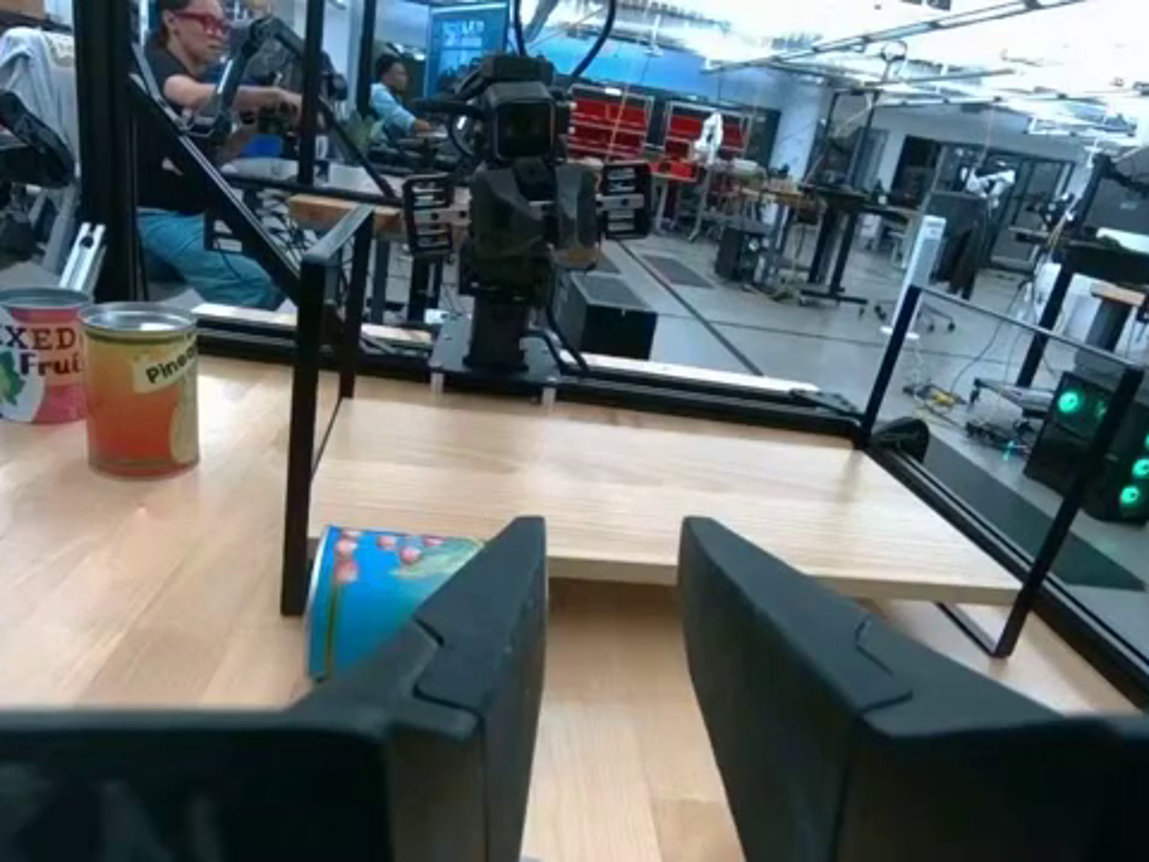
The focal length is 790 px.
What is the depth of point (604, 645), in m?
0.408
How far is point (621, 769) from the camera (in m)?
0.328
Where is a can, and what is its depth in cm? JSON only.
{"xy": [142, 334], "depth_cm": 45.9}
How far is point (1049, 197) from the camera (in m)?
3.775
